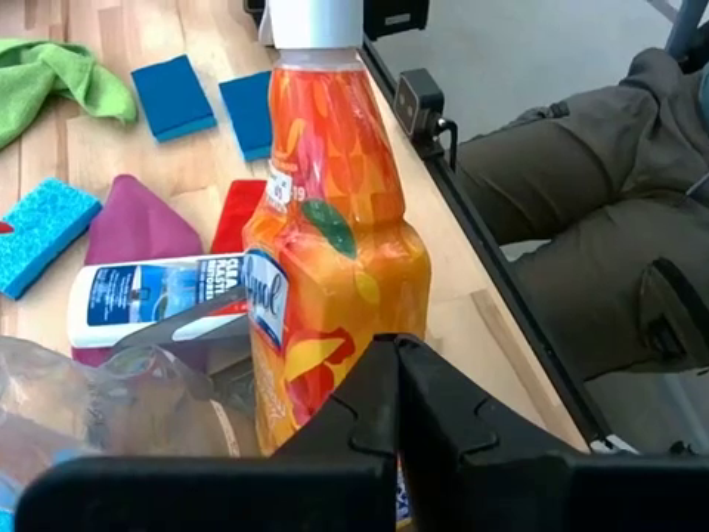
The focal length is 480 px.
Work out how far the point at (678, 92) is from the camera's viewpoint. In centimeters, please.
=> Close to 68.4 cm.
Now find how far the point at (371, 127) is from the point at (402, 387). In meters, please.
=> Roughly 0.111 m.
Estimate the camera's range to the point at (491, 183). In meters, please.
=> Approximately 0.689 m.
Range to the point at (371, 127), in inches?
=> Close to 6.7 in.
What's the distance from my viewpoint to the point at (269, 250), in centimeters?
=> 17.9 cm or so.
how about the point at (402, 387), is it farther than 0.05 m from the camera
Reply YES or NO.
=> YES
